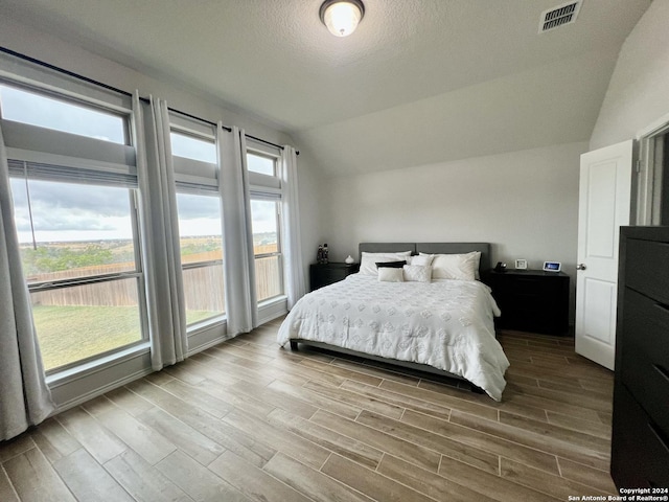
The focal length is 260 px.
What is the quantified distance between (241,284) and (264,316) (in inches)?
30.7

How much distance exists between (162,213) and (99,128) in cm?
88

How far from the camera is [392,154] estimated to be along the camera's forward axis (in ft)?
14.2

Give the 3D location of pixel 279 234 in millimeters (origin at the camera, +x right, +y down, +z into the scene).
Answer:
(-929, -274, 4477)

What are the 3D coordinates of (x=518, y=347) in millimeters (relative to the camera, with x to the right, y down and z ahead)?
(2042, 1070, 2928)

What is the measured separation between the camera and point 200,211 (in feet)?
10.5

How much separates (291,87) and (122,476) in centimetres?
351

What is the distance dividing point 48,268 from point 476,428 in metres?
3.44

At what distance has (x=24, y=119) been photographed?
6.56 feet

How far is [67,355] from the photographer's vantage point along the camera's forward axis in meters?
2.26

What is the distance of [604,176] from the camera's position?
98.4 inches

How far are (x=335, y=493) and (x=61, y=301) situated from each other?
2.58 meters

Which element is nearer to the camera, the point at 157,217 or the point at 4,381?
the point at 4,381

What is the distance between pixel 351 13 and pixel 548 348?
3.66 metres

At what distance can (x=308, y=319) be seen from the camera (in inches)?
115

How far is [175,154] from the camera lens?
9.68 ft

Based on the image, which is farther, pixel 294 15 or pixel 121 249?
pixel 121 249

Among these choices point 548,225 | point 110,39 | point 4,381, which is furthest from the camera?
point 548,225

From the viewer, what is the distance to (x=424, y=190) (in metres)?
4.42

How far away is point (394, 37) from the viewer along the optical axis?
2.20 m

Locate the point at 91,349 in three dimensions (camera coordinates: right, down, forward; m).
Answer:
(-2.21, 0.90, 2.40)

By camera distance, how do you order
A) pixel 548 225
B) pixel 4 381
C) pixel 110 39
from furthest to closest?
pixel 548 225 → pixel 110 39 → pixel 4 381

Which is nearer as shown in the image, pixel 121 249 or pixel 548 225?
pixel 121 249
